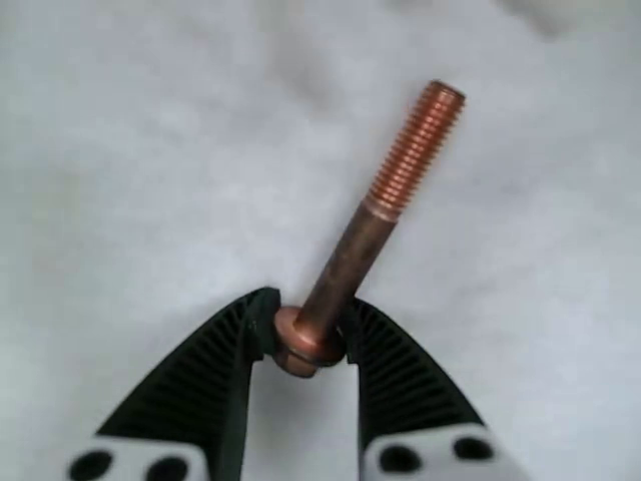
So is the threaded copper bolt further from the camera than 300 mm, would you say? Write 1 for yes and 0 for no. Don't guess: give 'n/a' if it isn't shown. 0
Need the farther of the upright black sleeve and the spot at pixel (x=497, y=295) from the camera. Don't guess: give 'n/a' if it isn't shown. n/a
